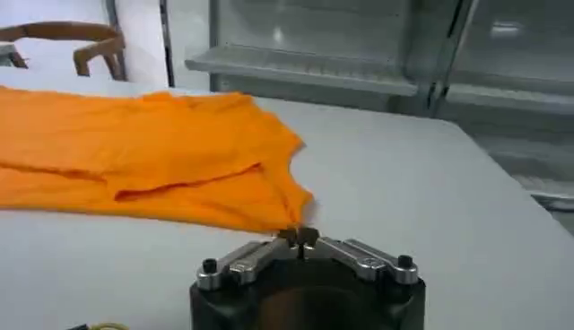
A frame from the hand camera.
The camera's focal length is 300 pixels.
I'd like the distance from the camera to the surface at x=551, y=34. About 1.25 m.
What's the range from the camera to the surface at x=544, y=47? About 1.28 m.
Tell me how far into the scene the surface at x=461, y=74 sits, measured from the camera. About 1.27 m.
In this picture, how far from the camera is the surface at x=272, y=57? About 1.30 m.
